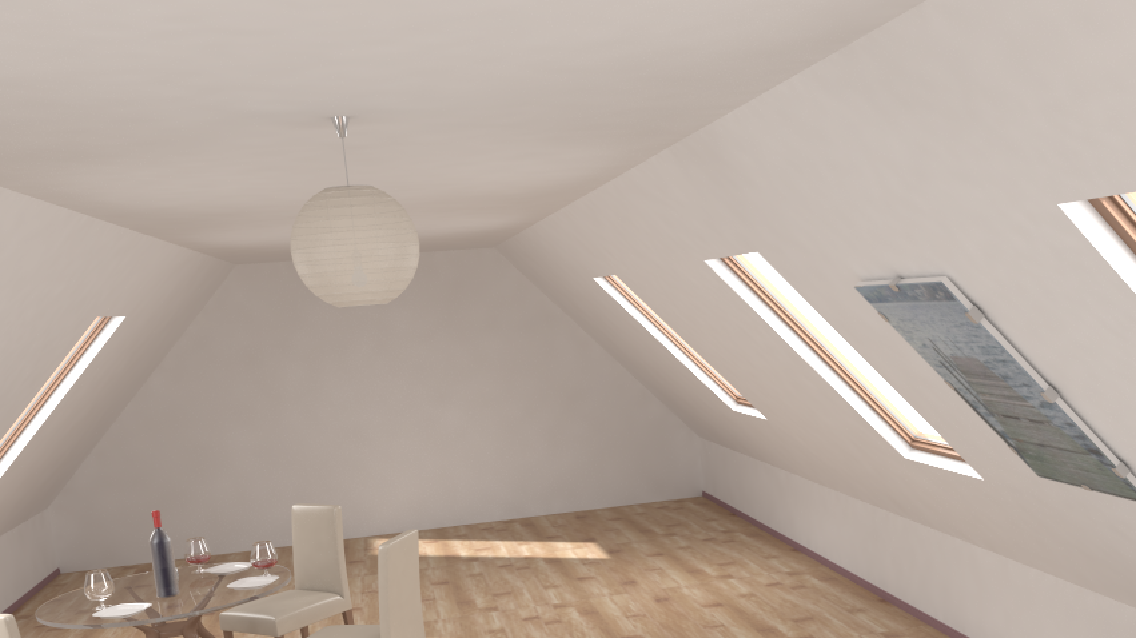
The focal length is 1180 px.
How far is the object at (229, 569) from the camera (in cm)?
638.9
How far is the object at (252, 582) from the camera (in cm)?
599.1
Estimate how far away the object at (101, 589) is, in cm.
574.5
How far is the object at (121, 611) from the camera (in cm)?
560.6
